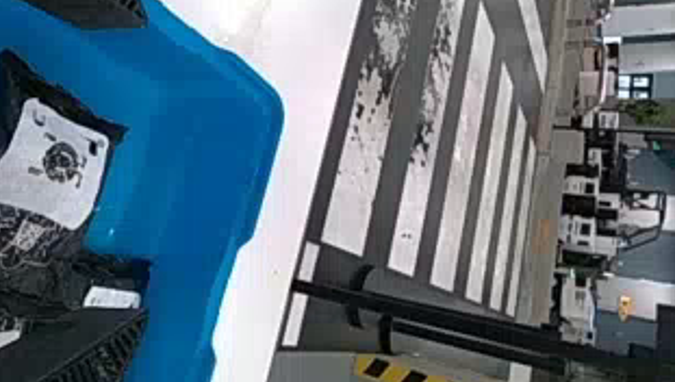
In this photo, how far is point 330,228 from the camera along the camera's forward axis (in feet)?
6.811

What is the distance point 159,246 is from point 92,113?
4.81 inches

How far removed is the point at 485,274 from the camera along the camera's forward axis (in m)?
4.521

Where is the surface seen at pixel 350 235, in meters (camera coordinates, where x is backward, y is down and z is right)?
(-2.223, 0.205, 0.058)

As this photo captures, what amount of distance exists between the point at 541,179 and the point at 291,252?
22.247ft

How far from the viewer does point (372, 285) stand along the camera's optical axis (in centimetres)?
241.5

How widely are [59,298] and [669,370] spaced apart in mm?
1406

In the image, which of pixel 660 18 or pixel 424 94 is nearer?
pixel 424 94

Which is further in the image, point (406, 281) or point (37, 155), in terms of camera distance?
point (406, 281)

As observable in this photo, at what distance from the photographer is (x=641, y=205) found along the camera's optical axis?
400.59 inches

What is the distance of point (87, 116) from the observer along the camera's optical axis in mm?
290

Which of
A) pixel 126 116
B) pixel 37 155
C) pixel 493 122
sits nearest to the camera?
pixel 37 155

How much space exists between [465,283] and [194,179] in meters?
3.843

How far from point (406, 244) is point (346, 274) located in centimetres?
69.9

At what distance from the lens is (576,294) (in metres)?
8.276

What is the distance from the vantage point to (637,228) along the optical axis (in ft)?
33.572

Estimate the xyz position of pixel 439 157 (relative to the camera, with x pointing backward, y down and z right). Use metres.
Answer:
(-3.152, -0.227, 0.674)

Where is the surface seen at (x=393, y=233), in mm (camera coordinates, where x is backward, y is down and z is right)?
(-2643, 231, 309)

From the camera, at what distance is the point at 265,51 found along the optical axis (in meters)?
0.468

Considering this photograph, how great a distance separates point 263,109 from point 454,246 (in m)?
3.435

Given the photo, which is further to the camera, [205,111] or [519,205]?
[519,205]

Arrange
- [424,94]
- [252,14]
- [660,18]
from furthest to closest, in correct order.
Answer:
1. [660,18]
2. [424,94]
3. [252,14]

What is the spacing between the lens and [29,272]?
0.808 feet
